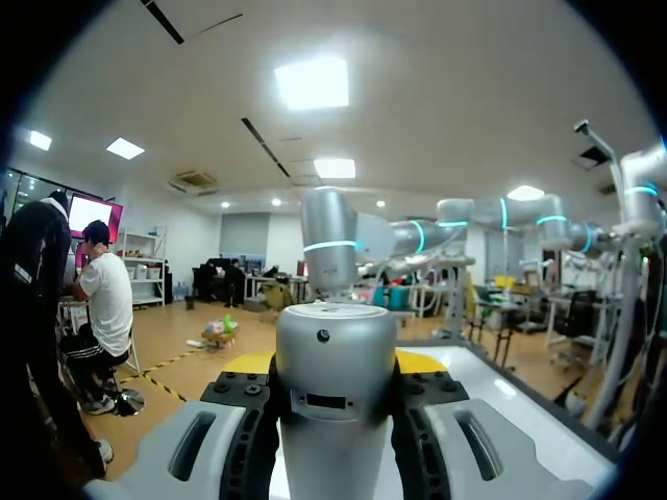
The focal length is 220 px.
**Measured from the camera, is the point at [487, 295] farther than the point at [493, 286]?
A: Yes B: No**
B

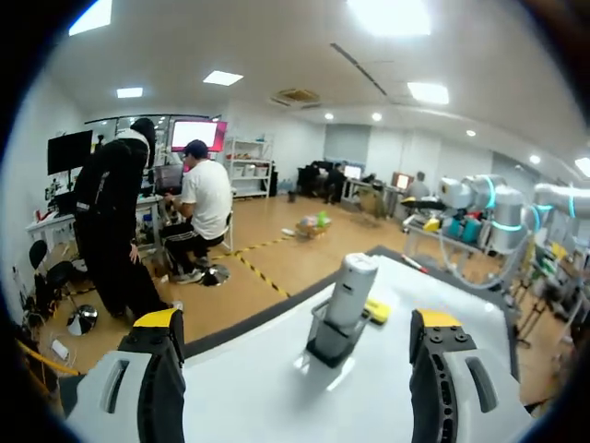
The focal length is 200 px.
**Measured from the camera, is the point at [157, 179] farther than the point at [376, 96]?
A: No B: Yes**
A

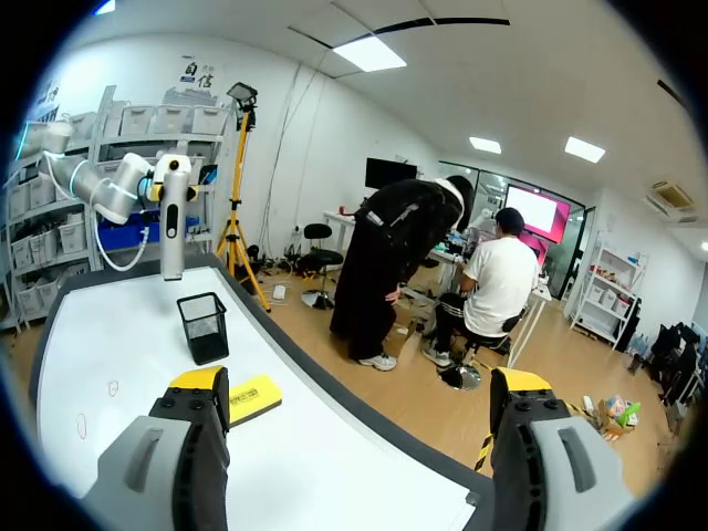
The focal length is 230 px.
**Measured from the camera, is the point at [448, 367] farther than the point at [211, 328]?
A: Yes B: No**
A

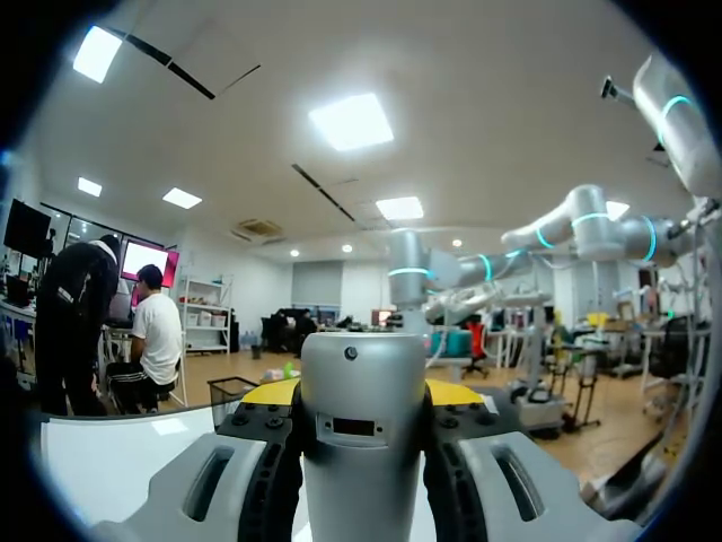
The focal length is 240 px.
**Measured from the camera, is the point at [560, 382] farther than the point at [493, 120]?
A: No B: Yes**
B

